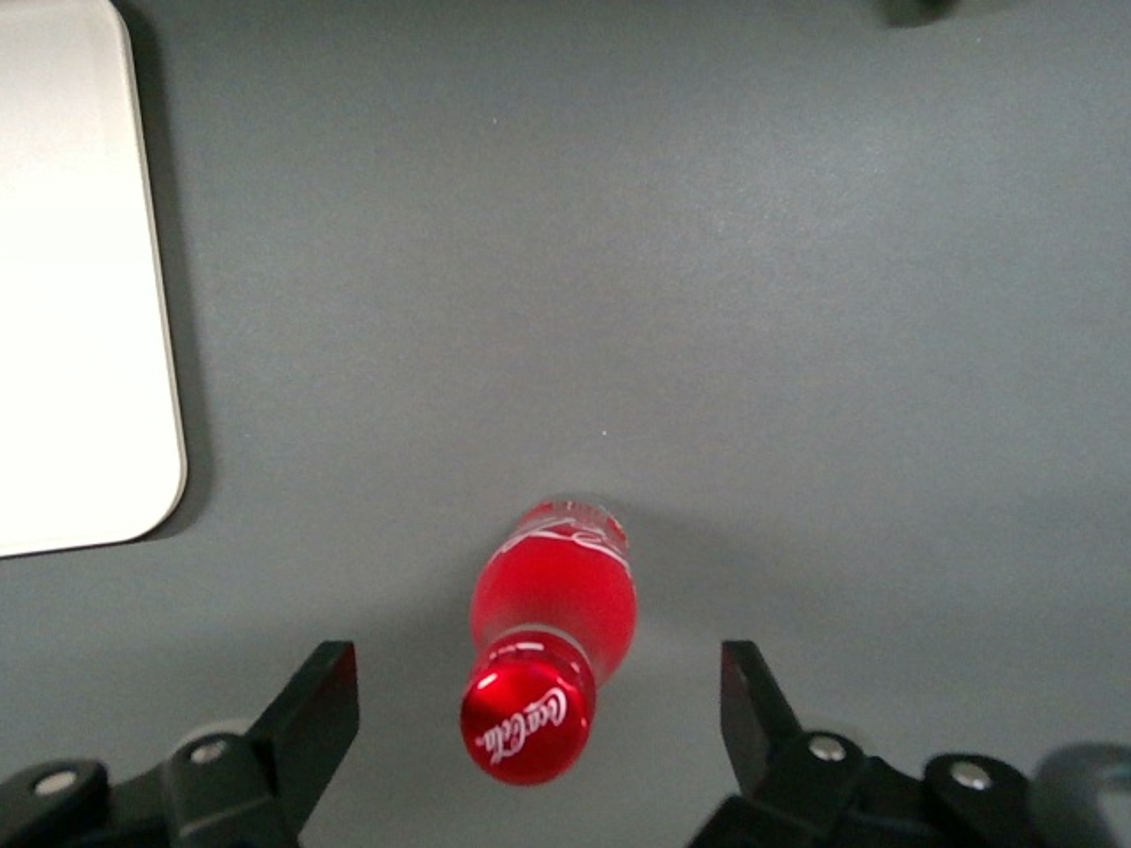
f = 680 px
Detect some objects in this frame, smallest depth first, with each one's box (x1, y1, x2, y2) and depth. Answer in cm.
red coca-cola bottle: [461, 500, 636, 784], 16.1 cm
white tray: [0, 0, 186, 556], 32.0 cm

